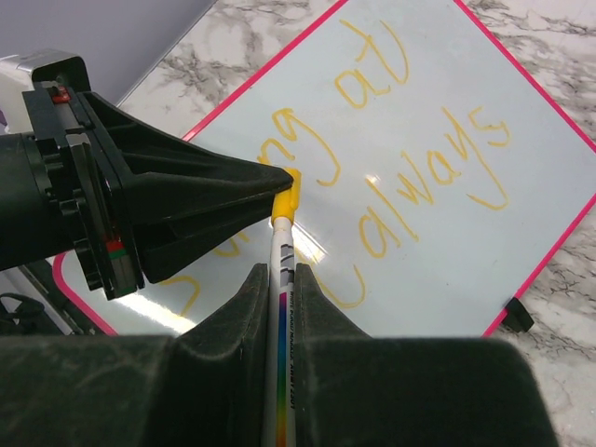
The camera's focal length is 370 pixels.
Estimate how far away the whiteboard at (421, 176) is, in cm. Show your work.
Physical span ≈ 29.6 cm
Edge pixels: (297, 39), (523, 290)
Apparent span = √((523 - 297)² + (290 - 39)²) = 338 px
Depth = focal length × physical span / apparent span = 370 × 29.6 / 338 = 32.4 cm
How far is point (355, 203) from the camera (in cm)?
30.5
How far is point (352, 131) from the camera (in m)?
0.311
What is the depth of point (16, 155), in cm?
14.3
